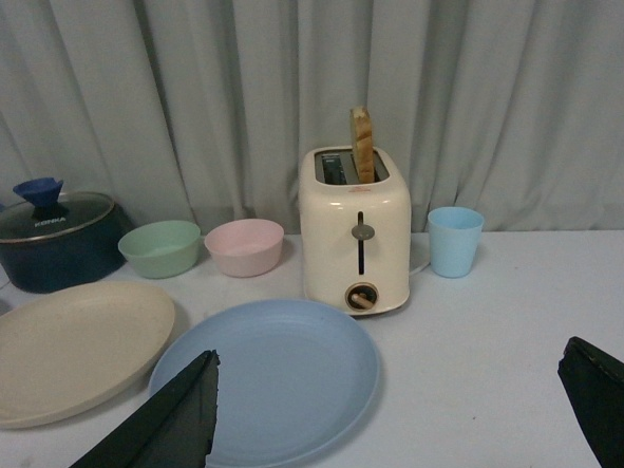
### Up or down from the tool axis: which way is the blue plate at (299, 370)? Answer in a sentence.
The gripper should go down.

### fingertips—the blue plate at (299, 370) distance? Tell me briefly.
Around 35.9cm to the blue plate.

